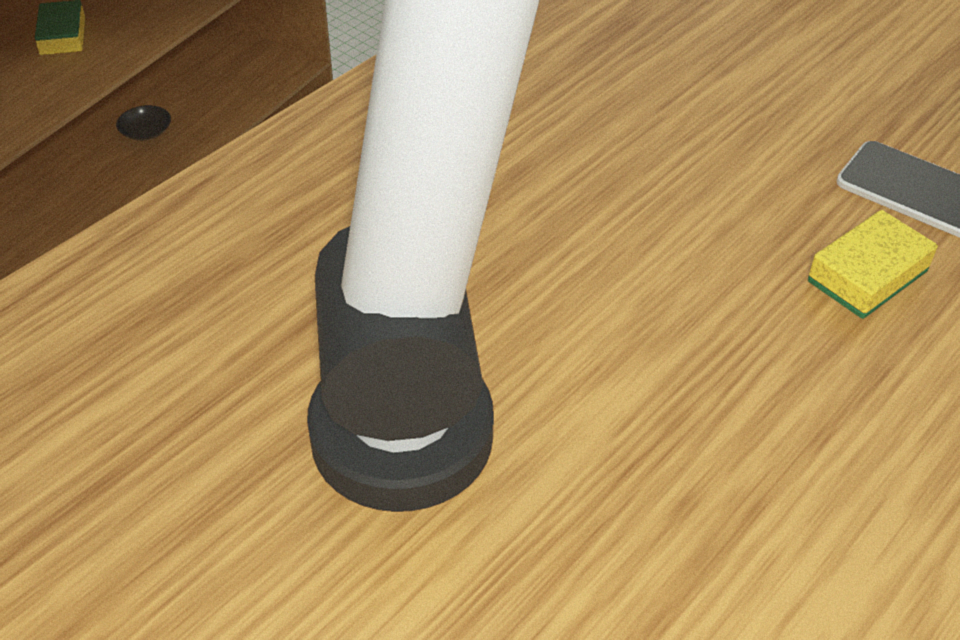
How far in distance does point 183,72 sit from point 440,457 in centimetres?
138.6

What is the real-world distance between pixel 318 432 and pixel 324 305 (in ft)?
0.35

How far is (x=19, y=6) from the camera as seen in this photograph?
1.71 meters

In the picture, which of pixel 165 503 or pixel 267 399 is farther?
pixel 267 399

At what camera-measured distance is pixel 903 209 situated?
3.302 feet

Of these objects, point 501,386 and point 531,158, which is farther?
point 531,158

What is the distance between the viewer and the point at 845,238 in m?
0.94

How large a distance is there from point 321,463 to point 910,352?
45.5cm

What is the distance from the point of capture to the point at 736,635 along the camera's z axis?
0.74 meters

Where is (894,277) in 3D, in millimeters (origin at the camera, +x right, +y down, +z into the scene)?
(323, -33, 917)

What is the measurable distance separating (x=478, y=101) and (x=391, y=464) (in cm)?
28.6

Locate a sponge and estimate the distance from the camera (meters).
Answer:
(871, 263), 0.925 meters

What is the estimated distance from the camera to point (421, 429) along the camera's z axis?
2.456 feet

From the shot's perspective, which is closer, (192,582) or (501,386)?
(192,582)

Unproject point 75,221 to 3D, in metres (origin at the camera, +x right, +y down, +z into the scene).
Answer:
(-0.593, -0.144, 1.727)

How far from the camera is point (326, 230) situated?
99.0 cm

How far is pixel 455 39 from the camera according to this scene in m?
0.56

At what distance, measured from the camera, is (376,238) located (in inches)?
26.04
